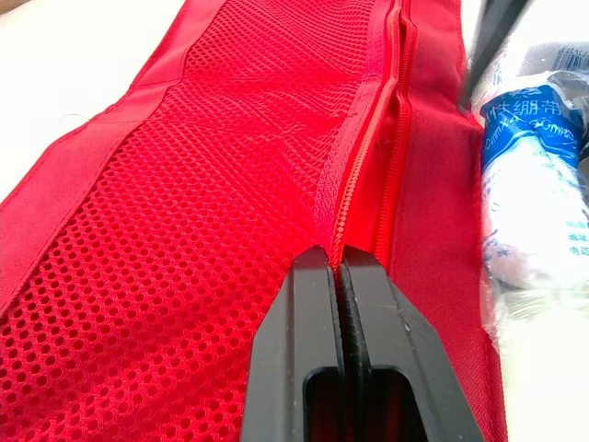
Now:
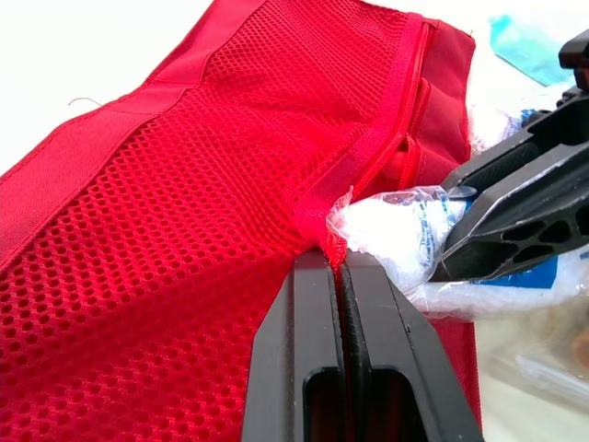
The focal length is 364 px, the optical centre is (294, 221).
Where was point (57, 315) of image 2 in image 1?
[55, 331]
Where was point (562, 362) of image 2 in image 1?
out of view
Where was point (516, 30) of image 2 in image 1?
out of view
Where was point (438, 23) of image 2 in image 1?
out of view
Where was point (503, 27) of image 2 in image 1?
out of view
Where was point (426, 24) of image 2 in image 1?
out of view
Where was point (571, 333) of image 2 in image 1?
out of view
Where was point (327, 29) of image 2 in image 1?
out of view
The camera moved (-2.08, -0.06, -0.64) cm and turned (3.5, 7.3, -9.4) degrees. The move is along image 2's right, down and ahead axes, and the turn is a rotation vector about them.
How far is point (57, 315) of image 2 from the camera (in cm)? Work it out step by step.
Same point in image 1: (55, 331)
Lens distortion: small
Without the rotation = (55, 331) rotated by (-3.5, -7.3, 9.4) degrees = (-43, 319)
Disparity in x = -43 − 57 = -100 px
Pixels from centre = -43 − 294 = -337 px
Depth = (focal length × move right − pixels from centre × move ahead) ÷ disparity = (364 × (-2.08) − (-337) × (-0.64)) ÷ (-100) = (-757.12 − 215.68) ÷ (-100) = -972.8 ÷ (-100) = 9.7 cm
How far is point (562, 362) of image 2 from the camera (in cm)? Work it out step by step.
Same point in image 1: out of view, so can't triangulate
Depth ≈ 12.9 cm
